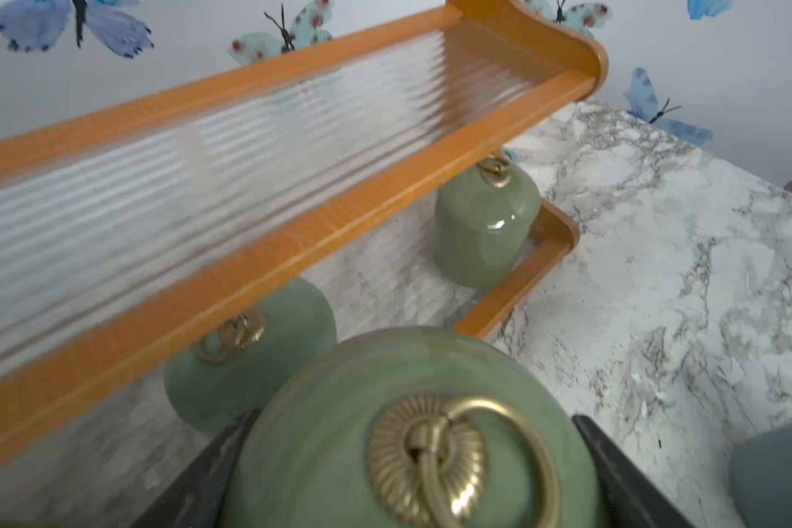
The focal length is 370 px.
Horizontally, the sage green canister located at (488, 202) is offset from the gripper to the right.
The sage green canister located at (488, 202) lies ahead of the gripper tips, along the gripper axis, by 175mm.
